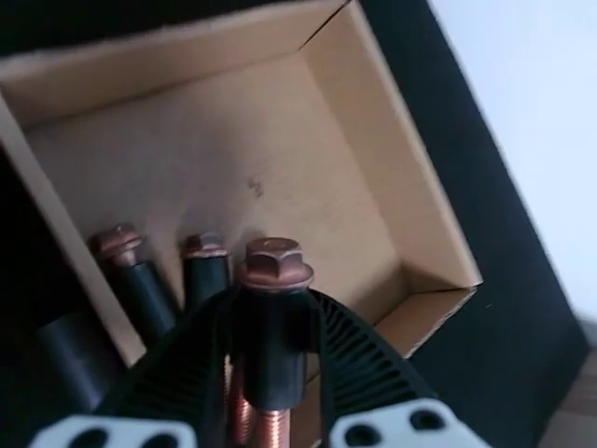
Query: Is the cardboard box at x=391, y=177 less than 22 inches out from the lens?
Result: yes
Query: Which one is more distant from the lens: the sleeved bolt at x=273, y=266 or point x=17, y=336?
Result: point x=17, y=336
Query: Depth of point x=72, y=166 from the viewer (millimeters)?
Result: approximately 171 millimeters
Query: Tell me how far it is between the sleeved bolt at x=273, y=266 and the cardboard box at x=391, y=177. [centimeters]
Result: approximately 14.0 centimeters
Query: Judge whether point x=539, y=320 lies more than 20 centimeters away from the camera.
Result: yes
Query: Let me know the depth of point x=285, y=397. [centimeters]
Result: approximately 12.1 centimeters
